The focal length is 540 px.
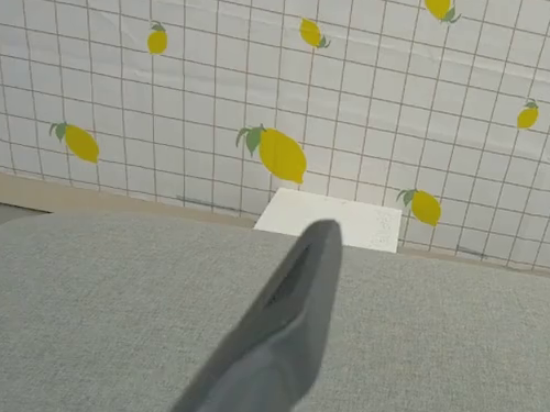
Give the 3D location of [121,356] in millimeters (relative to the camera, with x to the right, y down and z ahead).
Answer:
(-81, 82, 327)

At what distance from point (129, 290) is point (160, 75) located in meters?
0.63

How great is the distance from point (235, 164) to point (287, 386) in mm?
906

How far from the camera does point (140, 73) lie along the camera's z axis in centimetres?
95.0

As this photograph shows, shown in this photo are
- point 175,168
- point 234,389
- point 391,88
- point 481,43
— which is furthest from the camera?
point 175,168

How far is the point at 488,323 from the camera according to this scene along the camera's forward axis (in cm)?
34.8

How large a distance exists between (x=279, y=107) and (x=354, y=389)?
0.67 meters

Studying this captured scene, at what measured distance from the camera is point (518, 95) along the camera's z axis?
2.589ft

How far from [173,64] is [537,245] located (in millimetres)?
692

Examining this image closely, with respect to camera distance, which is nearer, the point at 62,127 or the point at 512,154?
the point at 512,154

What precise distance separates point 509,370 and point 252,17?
0.70m

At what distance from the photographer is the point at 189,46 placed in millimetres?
905

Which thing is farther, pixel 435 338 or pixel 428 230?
pixel 428 230

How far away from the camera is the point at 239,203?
102.1 centimetres

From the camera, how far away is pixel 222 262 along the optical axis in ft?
1.35

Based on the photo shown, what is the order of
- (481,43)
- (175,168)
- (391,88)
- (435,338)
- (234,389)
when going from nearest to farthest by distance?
(234,389) < (435,338) < (481,43) < (391,88) < (175,168)

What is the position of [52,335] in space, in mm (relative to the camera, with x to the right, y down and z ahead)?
(-122, 73, 346)

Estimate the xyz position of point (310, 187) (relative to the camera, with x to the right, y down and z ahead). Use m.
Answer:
(0.063, -0.035, 0.967)

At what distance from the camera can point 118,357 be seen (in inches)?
12.81

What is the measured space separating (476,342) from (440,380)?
4.7 cm

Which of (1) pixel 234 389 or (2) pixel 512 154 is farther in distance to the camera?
(2) pixel 512 154

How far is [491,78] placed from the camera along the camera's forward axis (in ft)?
2.60

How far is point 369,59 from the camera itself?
2.734ft
